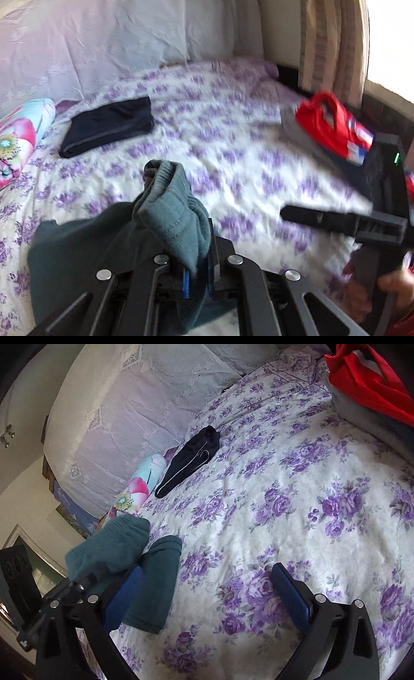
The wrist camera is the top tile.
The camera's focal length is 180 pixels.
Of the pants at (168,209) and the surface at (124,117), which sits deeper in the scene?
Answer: the surface at (124,117)
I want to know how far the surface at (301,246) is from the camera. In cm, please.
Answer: 19.2 centimeters
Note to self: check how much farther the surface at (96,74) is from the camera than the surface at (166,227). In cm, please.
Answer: 49.1 centimeters
